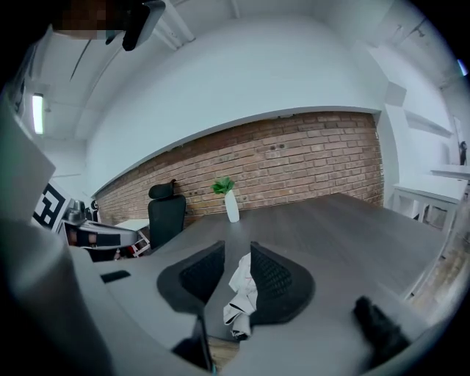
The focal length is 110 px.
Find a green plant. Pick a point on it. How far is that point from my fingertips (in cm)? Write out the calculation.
Where the fingertips would meet: at (230, 240), depth ≈ 10.7 cm
Green plant: at (224, 184), depth ≈ 66.6 cm
Forward = object depth - fingertip depth = 66.6 - 10.7 = 55.9 cm
Right of the fingertips ≈ -6.9 cm
Down from the fingertips ≈ -7.3 cm
Total distance = √(forward² + right² + down²) = √(55.9² + (-6.9)² + (-7.3)²) = 56.8 cm
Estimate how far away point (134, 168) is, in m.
1.168
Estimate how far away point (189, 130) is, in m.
0.792
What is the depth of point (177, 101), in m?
0.784
